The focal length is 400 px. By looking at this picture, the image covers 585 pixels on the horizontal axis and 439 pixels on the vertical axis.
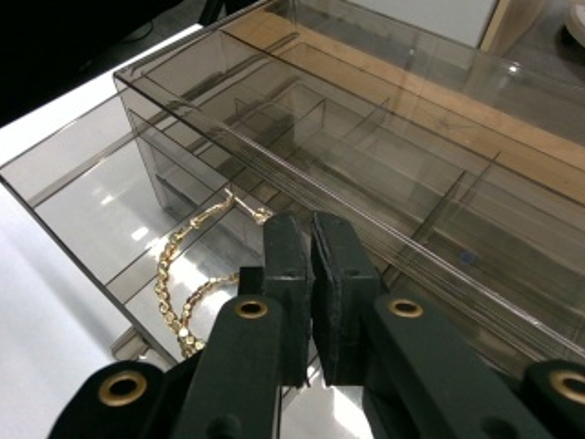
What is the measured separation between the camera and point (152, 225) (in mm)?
257

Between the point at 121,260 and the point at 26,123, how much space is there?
0.173 m

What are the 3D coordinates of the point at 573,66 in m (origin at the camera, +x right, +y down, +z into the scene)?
(1.004, -0.548, 1.483)

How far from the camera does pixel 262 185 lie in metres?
0.160

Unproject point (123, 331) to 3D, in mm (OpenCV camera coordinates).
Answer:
(-93, 62, 212)

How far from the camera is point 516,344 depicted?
0.115 metres

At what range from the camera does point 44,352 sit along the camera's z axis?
0.205 metres

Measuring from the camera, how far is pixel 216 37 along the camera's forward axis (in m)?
0.210

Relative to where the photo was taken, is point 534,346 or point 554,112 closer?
point 534,346

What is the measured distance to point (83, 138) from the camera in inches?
7.37

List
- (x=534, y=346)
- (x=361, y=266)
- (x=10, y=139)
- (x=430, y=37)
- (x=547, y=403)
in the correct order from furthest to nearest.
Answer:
1. (x=10, y=139)
2. (x=430, y=37)
3. (x=534, y=346)
4. (x=361, y=266)
5. (x=547, y=403)

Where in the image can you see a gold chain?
(167, 299)

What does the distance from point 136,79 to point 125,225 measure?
4.32 inches

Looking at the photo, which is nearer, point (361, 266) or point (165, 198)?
point (361, 266)

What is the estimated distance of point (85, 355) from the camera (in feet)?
0.673

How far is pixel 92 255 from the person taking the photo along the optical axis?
0.794 ft

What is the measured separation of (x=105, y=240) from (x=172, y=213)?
4.7cm

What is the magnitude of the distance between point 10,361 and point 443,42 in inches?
11.12
